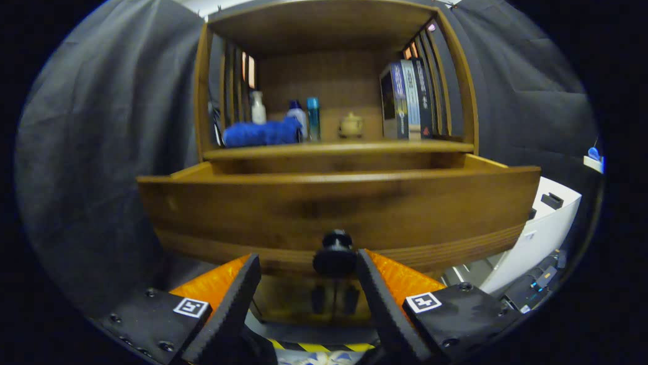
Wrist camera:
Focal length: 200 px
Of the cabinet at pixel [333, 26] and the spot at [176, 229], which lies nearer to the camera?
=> the spot at [176, 229]
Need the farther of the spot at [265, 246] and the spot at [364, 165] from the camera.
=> the spot at [364, 165]
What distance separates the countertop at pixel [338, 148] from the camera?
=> approx. 13.2 in
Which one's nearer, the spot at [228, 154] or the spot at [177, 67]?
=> the spot at [228, 154]
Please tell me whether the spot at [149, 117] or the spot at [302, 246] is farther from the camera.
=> the spot at [149, 117]
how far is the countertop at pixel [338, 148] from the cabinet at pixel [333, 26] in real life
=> approx. 16.3 in
